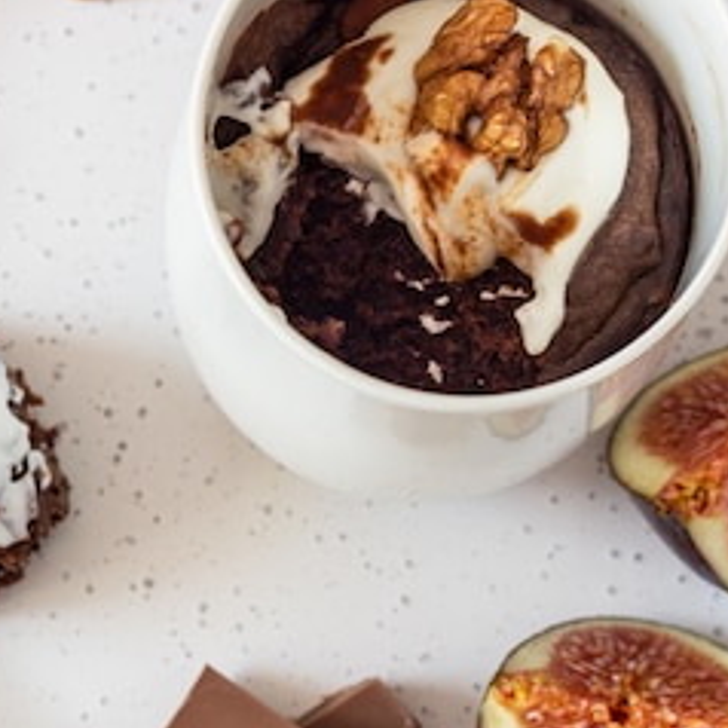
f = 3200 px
Measure the width of the walnut half at pixel column 497, row 84 from the image. Use centimetres.

The true width of the walnut half at pixel column 497, row 84 is 2.5 cm.

how far away is the whipped cream topping at pixel column 432, row 163 from the walnut half at pixel column 497, row 84
Use centimetres.

The vector from the walnut half at pixel column 497, row 84 to the whipped cream topping at pixel column 432, row 163 has a length of 1.6 cm.

